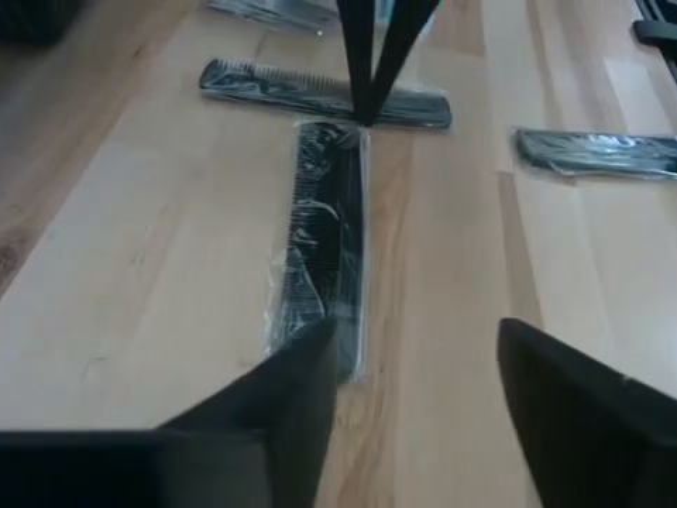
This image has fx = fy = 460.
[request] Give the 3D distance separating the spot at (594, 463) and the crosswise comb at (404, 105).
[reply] 21.2 cm
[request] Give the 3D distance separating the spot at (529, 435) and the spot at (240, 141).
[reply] 17.7 cm
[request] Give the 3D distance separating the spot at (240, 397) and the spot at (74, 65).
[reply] 22.6 cm
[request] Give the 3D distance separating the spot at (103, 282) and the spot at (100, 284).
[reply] 0.1 cm
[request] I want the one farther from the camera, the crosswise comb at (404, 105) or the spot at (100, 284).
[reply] the crosswise comb at (404, 105)
